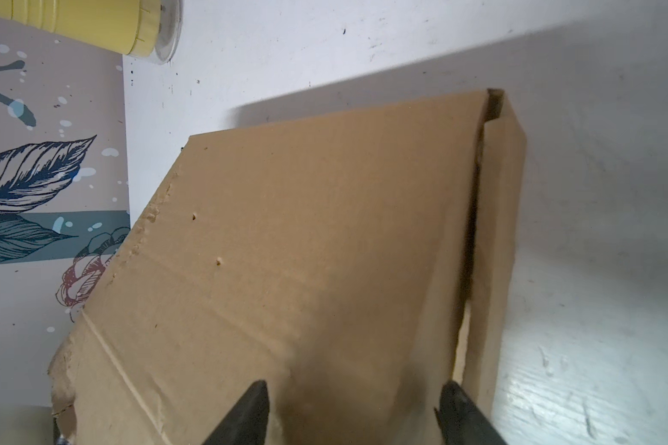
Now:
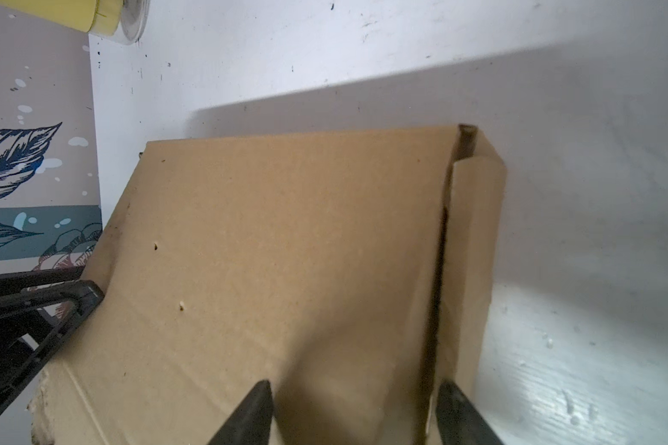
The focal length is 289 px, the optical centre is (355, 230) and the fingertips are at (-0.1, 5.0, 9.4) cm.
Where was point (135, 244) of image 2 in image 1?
[173, 218]
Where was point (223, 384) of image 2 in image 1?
[260, 318]
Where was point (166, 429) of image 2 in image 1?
[198, 366]
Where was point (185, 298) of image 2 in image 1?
[223, 254]
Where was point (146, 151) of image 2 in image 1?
[188, 144]
